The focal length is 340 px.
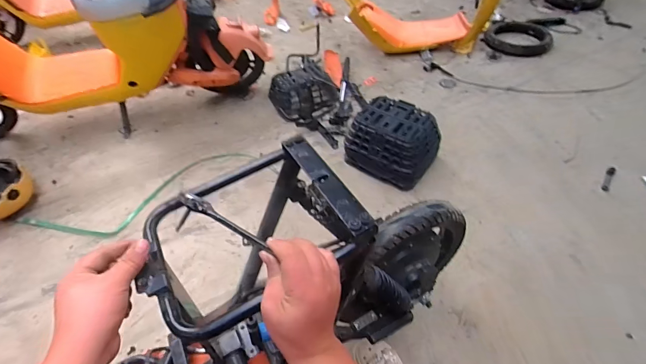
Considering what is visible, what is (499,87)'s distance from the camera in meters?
1.759

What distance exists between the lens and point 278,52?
6.757 ft

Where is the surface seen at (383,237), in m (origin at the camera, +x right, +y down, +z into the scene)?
(0.116, 0.108, 0.667)

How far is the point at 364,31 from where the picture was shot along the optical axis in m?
1.919

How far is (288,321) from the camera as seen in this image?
34.8 cm

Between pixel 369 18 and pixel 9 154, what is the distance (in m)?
1.899

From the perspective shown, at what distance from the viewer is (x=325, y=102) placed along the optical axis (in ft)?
5.583

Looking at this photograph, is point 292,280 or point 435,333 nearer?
point 292,280

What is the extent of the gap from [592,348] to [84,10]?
1.958 metres

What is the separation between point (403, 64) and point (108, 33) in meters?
1.412

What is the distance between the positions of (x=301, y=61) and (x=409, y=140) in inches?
39.87

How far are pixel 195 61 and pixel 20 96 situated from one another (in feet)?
2.312

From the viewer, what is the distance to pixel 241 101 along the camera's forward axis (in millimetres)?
1787

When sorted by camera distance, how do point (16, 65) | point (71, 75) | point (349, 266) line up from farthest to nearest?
point (71, 75) > point (16, 65) > point (349, 266)

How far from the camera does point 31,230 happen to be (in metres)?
1.258

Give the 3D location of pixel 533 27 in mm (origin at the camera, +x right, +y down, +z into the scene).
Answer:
(1271, -928, 2079)

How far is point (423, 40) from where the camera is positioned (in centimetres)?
191.9

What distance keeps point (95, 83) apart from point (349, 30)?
1.503 meters

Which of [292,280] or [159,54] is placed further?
[159,54]

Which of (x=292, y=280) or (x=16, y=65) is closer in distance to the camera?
(x=292, y=280)

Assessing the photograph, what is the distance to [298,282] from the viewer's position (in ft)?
1.133

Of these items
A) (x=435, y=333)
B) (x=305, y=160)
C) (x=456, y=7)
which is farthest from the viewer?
(x=456, y=7)

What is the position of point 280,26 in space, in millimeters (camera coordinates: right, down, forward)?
(-285, -1044, 2313)
